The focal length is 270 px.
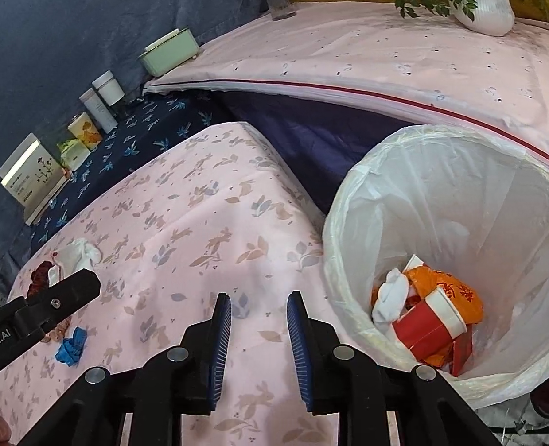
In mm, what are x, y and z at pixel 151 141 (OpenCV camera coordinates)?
(-336, -229, 681)

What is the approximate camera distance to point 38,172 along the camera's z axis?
27.51 inches

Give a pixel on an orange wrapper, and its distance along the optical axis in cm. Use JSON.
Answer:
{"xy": [455, 291], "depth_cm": 30.3}

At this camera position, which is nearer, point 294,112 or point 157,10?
point 294,112

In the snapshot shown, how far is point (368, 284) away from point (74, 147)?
96.1cm

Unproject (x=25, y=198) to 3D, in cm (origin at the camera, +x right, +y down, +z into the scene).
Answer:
(-89.2, -10.3, 67.9)

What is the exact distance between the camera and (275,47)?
55.7 cm

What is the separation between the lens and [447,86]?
0.827 feet

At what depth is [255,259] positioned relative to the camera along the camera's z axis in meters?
0.238

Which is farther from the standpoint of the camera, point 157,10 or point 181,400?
point 157,10

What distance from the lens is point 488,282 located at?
29.0cm

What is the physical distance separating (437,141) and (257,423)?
307 millimetres

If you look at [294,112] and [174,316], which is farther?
[294,112]

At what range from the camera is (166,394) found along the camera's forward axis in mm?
58

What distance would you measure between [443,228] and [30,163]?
116.1cm

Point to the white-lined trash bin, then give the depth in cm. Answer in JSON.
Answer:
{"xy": [349, 220], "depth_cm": 23.1}

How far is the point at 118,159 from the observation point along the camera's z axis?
0.635 metres

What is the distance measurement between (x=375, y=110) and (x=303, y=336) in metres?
0.315

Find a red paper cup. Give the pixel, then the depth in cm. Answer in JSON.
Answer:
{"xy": [429, 318], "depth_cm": 24.7}

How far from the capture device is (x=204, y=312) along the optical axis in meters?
0.223
